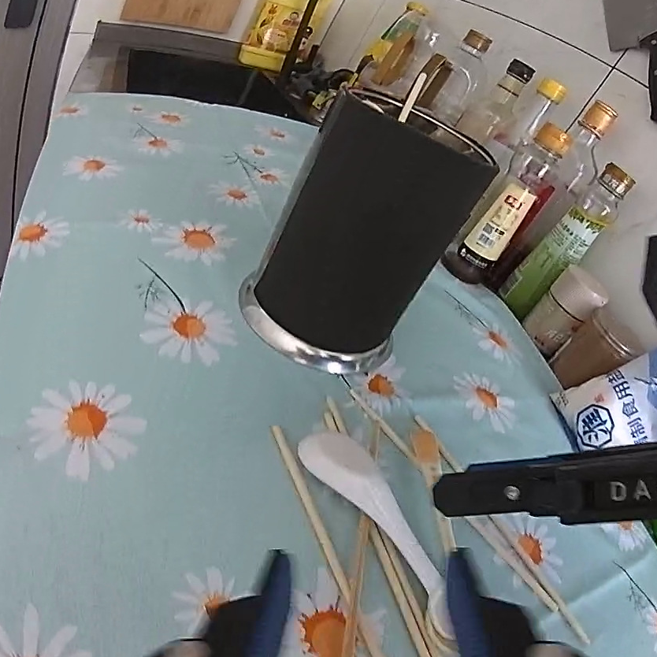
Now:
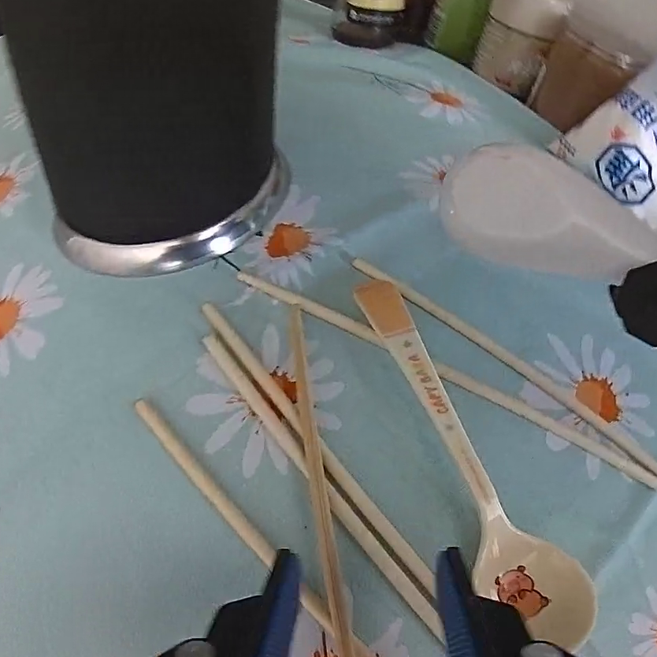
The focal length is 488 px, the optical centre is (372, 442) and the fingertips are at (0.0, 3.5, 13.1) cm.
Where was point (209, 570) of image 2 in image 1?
[281, 541]
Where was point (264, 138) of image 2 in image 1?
[395, 318]
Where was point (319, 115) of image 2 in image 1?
[418, 316]
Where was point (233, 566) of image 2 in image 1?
[302, 539]
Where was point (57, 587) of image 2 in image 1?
[180, 496]
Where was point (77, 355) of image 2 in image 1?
[239, 379]
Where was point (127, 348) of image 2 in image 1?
[273, 393]
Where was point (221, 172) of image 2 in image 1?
[364, 326]
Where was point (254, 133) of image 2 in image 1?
[393, 315]
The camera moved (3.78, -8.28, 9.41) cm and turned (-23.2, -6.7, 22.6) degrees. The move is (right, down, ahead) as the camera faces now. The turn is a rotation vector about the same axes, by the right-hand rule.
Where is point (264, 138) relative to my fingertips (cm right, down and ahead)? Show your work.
In image 1: (395, 318)
Lens distortion: too large to triangulate
Depth ≈ 17.1 cm
Right of the camera ≈ -4.5 cm
Down from the camera ≈ -12.7 cm
From the fingertips = (right, down, depth) - fingertips = (-4.5, -12.7, 17.1) - (0.0, 3.5, 13.1) = (-4.5, -16.2, 4.0) cm
Between the fingers? no
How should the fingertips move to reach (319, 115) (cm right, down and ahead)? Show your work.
In image 1: (418, 316)
Lens distortion: too large to triangulate
Depth ≈ 23.5 cm
Right of the camera ≈ -3.1 cm
Down from the camera ≈ -18.9 cm
From the fingertips = (right, down, depth) - fingertips = (-3.1, -18.9, 23.5) - (0.0, 3.5, 13.1) = (-3.1, -22.4, 10.4) cm
Between the fingers? no
